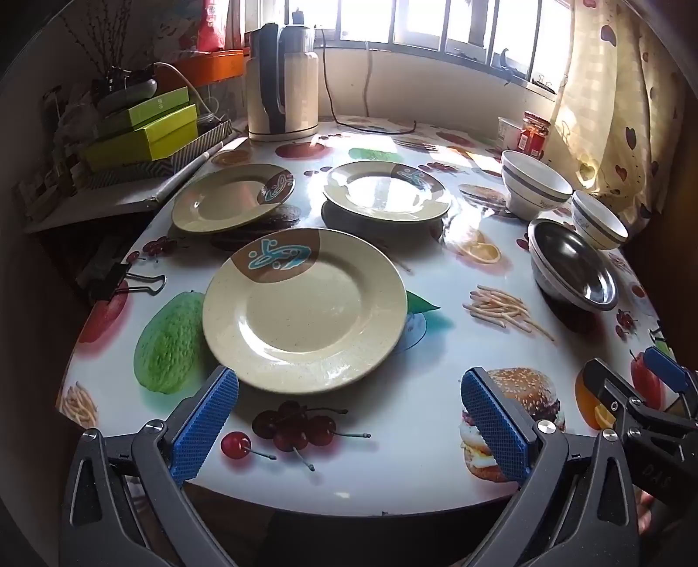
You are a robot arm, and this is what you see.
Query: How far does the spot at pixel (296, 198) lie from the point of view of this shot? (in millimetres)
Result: 291
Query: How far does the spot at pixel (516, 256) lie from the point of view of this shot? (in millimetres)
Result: 247
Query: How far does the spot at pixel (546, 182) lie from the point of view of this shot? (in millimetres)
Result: 284
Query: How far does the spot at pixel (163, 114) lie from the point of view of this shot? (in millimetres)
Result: 330
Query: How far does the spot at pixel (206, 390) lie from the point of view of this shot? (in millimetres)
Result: 83
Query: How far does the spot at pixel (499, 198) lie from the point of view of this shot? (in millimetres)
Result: 333
